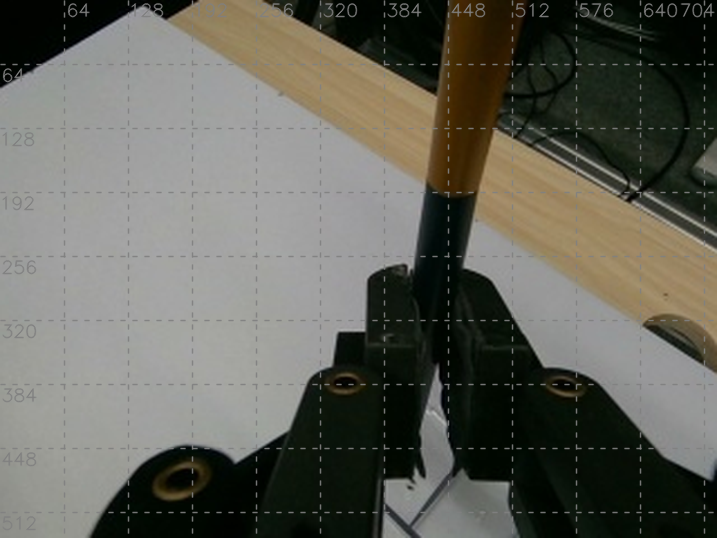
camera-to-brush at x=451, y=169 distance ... 72 millimeters.
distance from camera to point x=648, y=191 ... 1153 millimeters.
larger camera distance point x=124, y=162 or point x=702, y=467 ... Point x=124, y=162.
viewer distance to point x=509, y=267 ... 312 millimeters.
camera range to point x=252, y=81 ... 421 millimeters.
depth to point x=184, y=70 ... 436 millimeters.
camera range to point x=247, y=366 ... 294 millimeters.
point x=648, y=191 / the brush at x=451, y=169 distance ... 1295 millimeters.
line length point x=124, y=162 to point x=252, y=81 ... 125 millimeters.
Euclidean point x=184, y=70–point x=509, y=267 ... 331 millimeters.
